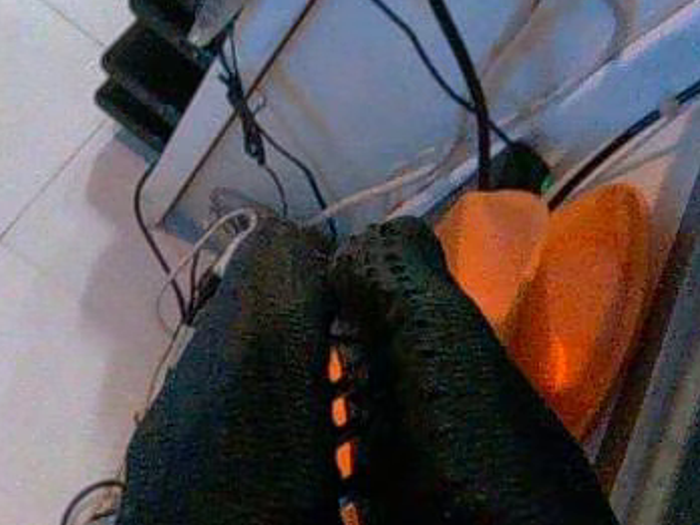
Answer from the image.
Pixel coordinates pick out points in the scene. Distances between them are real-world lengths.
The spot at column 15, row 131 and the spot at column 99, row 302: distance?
22.4 cm
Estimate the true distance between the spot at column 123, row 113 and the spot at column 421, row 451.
85.7 cm
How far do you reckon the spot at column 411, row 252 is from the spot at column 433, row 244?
0.6 cm
